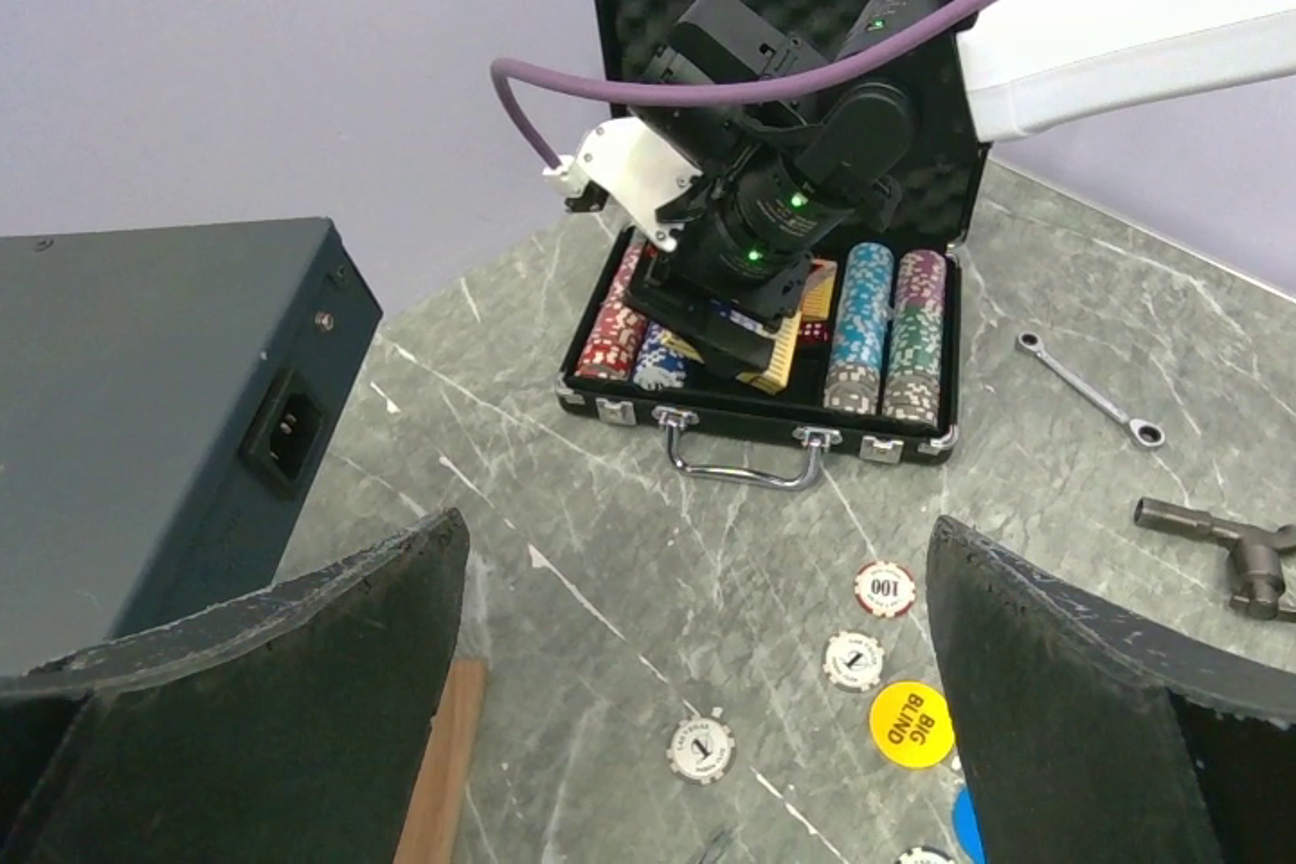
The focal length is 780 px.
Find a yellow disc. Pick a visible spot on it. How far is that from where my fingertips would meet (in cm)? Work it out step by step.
Where the fingertips would meet: at (695, 528), depth ≈ 14.9 cm
Yellow disc: at (906, 720), depth ≈ 45.8 cm
Forward = object depth − fingertip depth = 45.8 − 14.9 = 30.9 cm
Right of the fingertips ≈ 11.2 cm
Down from the fingertips ≈ 15.0 cm
Distance = √(forward² + right² + down²) = √(30.9² + 11.2² + 15.0²) = 36.1 cm
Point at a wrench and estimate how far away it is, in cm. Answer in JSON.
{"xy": [1145, 432], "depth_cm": 58.2}
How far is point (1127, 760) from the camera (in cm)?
7.3
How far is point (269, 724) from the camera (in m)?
0.085
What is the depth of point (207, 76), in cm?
48.5
